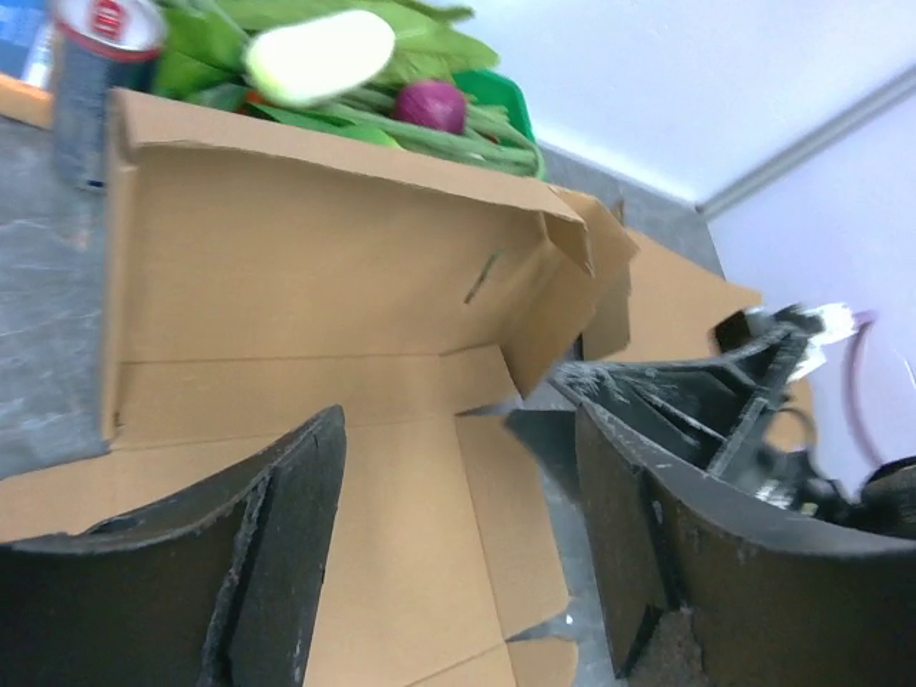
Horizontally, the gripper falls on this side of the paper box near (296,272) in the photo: right
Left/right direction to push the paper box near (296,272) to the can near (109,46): left.
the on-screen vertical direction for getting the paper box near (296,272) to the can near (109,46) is up
